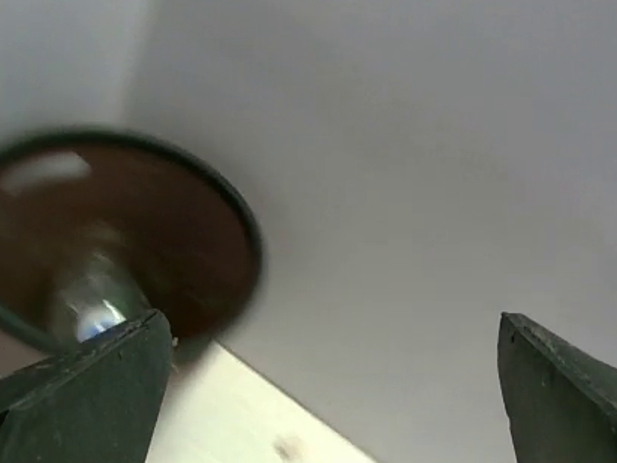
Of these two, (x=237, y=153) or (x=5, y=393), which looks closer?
(x=5, y=393)

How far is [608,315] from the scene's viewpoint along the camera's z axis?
0.431 meters

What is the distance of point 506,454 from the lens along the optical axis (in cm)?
55.1

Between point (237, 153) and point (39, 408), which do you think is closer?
point (39, 408)

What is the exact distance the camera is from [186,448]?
0.556 m

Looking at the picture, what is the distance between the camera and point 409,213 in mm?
463

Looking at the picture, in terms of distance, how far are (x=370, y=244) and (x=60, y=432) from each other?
40.9cm

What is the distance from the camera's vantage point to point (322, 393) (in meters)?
0.620

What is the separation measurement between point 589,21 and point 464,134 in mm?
105

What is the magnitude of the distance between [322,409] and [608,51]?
45.0 cm

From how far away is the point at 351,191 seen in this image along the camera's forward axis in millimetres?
476

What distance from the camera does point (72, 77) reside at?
1.550 ft

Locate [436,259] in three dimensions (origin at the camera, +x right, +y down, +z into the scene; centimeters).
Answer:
(10.5, 2.3, 47.4)

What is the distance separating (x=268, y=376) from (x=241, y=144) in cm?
27.2

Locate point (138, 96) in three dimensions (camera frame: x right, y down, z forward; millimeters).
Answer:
(-145, -115, 521)

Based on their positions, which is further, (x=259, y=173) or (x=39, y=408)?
(x=259, y=173)

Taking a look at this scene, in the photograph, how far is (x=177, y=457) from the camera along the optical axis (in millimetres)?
548
